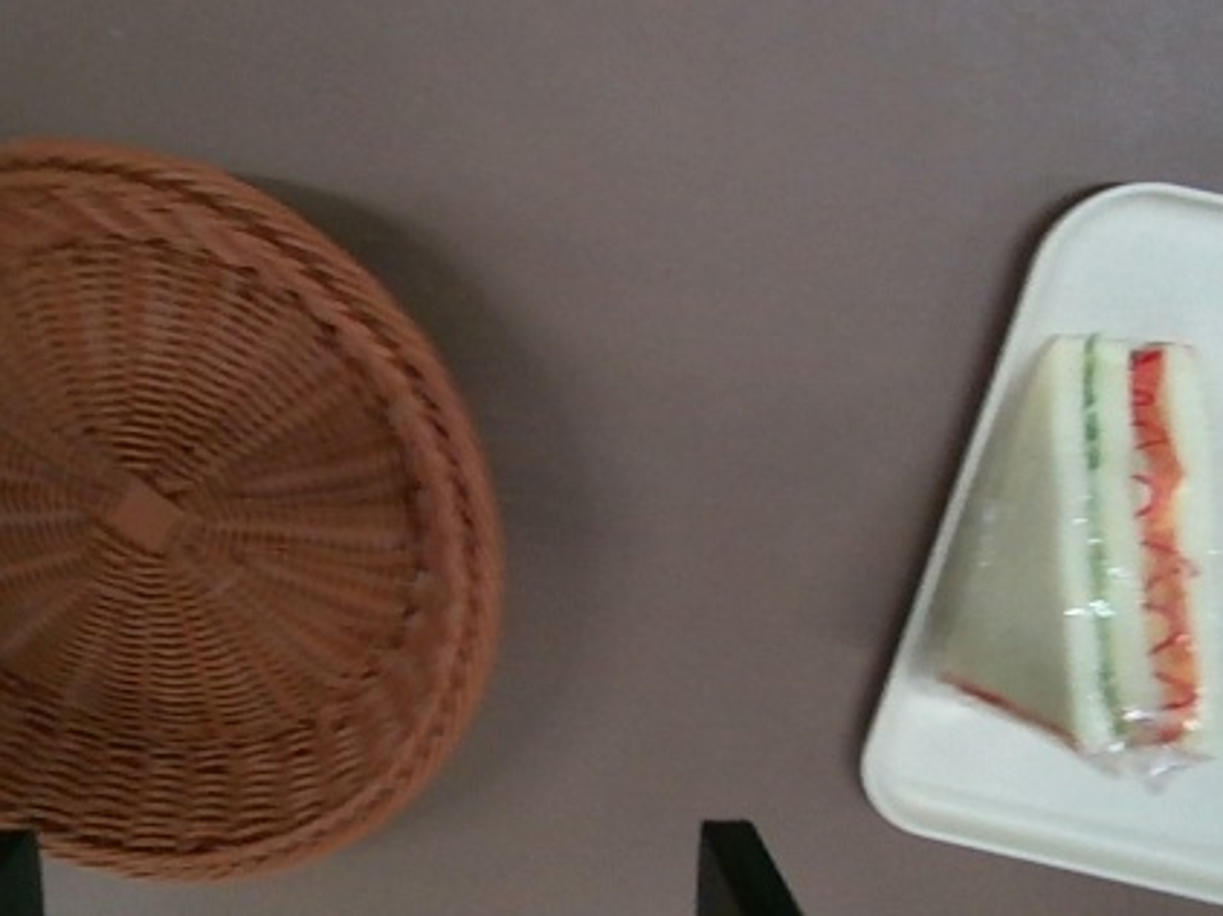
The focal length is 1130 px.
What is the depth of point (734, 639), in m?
0.454
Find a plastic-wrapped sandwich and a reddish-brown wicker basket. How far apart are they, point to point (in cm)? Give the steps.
Plastic-wrapped sandwich: at (1076, 610), depth ≈ 34.9 cm
Reddish-brown wicker basket: at (123, 502), depth ≈ 44.8 cm
Gap in the image plane ≈ 33.3 cm
Depth gap = 44.8 - 34.9 = 9.9 cm
Total distance = √(gap in the image plane² + depth gap²) = √(33.3² + 9.9²) = 34.7 cm
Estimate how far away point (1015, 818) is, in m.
0.462
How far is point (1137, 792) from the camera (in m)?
0.452
